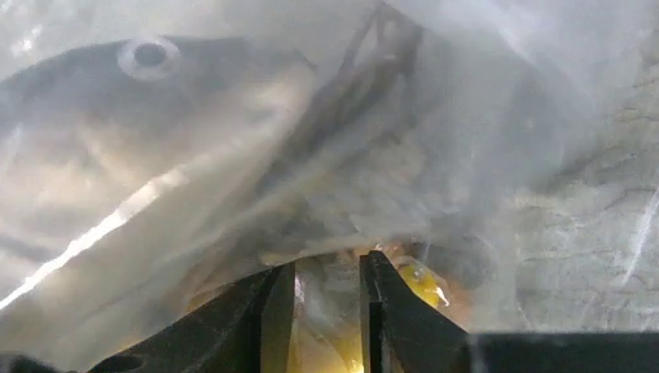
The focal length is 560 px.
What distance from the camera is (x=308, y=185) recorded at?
0.545ft

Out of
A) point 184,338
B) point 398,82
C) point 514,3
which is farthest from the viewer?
point 398,82

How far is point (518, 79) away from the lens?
0.143 meters

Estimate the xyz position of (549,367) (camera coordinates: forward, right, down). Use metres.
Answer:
(0.033, 0.013, 0.011)

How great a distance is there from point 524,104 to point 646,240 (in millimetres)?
50

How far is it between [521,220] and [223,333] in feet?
0.341

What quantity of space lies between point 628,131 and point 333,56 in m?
0.079

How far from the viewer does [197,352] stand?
81 millimetres

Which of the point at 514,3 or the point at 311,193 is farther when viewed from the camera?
the point at 311,193

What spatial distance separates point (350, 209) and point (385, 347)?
0.083 m

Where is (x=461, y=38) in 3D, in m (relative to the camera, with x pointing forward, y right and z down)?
(0.144, 0.034, -0.038)

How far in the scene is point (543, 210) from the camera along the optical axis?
15.8 centimetres

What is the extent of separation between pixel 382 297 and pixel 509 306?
89mm

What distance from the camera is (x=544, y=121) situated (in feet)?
0.476

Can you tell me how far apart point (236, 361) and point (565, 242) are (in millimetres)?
112

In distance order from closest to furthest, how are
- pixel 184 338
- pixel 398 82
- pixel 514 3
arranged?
pixel 184 338 < pixel 514 3 < pixel 398 82

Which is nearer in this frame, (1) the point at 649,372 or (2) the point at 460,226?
(1) the point at 649,372

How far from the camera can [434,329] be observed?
8.9 centimetres

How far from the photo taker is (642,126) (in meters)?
0.135

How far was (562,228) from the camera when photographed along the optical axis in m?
0.158

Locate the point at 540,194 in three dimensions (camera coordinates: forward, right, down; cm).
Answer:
(15.6, 5.9, 0.2)

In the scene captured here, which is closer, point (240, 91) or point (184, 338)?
point (184, 338)

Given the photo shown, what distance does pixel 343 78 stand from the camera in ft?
0.512
